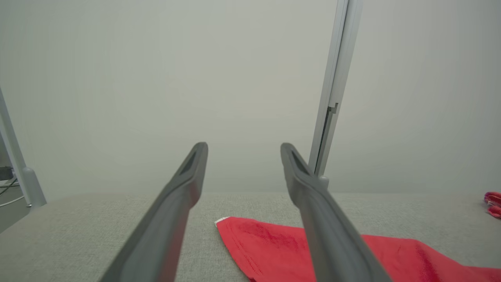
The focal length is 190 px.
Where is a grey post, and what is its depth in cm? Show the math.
Position in the image: (336, 78)
Edge pixels: (322, 85), (344, 89)
Apparent size = √((344 - 322)² + (89 - 85)²) = 22 px
Real size ≈ 7.0 cm
Distance from the camera = focal length · real size / apparent size = 190 · 7.0 / 22 = 60.5 cm
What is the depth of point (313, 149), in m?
0.65
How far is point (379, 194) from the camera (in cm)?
42.0
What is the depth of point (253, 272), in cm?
21.8
